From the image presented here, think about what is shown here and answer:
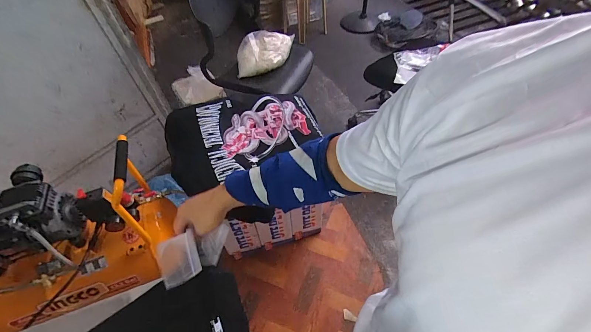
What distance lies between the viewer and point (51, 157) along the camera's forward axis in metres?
1.248

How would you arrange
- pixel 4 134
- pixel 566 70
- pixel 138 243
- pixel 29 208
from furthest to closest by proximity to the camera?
pixel 4 134 → pixel 138 243 → pixel 29 208 → pixel 566 70

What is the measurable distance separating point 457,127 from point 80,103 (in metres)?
1.480

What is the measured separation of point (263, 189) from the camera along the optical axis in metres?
0.459

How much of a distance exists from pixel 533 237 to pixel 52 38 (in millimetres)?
1440

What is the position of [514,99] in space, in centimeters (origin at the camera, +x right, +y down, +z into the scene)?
(13.6, -4.2, 17.9)

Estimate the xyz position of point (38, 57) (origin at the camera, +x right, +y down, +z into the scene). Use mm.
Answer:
(-920, -388, 1036)

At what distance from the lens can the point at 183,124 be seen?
3.198 ft

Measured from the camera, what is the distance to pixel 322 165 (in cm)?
41.1

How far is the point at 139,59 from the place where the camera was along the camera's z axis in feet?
4.441

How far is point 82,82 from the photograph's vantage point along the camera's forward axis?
119.4 cm

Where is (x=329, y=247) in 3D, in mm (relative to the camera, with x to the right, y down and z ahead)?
(173, 412, 1465)

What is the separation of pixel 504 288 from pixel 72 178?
5.399 feet

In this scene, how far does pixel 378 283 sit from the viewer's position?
1.349 metres

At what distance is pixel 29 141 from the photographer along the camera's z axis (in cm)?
116.4

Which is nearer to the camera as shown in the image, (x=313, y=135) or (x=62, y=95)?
(x=313, y=135)

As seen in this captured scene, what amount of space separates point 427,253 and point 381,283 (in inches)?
50.23

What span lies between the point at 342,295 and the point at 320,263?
0.189 meters

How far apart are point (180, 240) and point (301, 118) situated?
70.2 cm

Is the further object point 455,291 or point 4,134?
point 4,134

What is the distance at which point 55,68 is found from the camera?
1.096 m

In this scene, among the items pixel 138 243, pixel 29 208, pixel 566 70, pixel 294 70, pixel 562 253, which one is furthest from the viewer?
pixel 294 70
